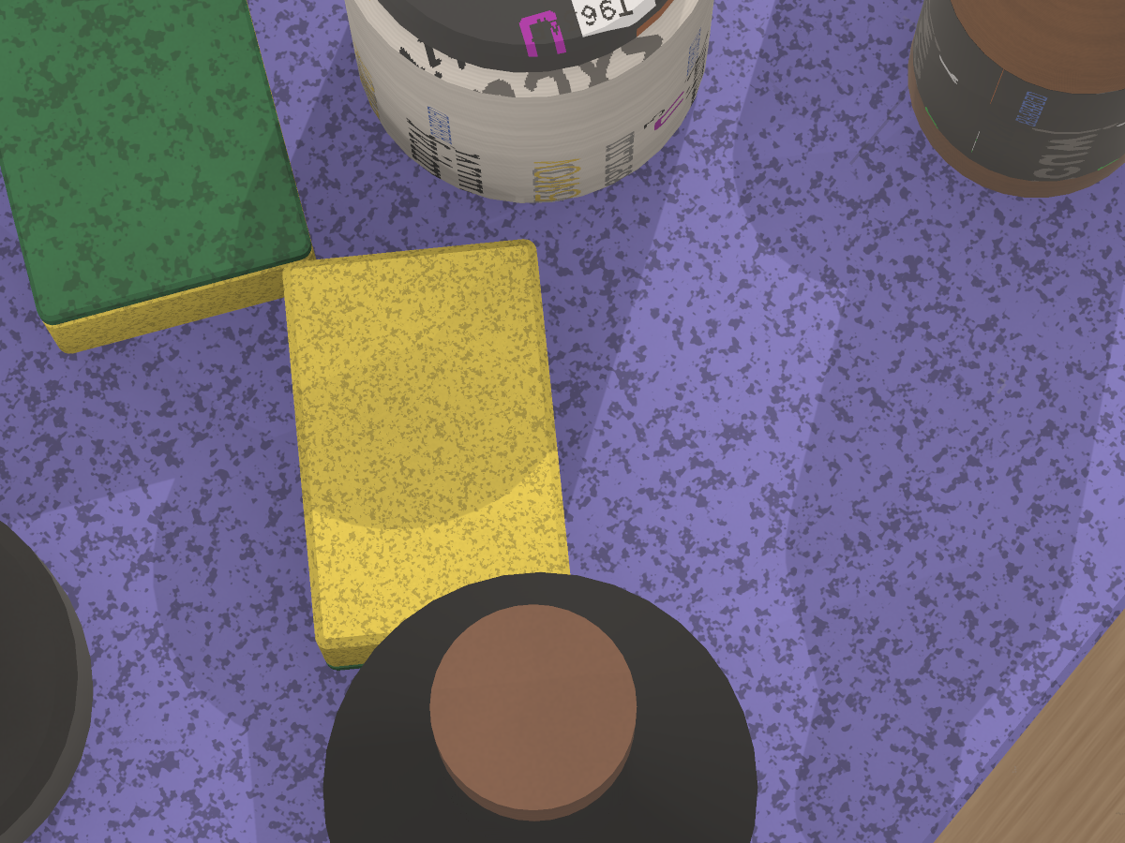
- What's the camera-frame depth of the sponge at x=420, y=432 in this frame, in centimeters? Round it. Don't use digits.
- Eighty-two centimetres
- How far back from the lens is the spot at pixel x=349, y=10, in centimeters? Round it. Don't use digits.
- Eighty-one centimetres
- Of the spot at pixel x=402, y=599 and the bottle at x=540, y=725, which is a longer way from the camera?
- The spot at pixel x=402, y=599
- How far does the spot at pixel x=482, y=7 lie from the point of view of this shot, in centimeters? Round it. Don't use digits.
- Seventy-seven centimetres
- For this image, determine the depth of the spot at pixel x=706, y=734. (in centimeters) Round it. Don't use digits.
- Sixty-four centimetres
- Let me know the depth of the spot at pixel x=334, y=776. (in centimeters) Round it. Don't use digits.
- Sixty-six centimetres
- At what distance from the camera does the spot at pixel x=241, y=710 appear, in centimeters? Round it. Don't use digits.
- Eighty-five centimetres
